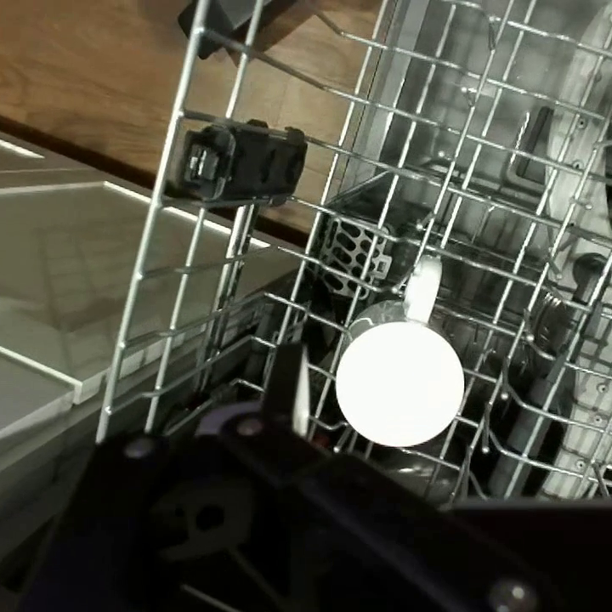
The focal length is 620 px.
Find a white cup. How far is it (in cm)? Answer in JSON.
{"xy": [399, 371], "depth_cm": 40.4}
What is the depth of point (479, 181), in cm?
86.9
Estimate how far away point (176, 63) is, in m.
1.122
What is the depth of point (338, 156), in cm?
48.9
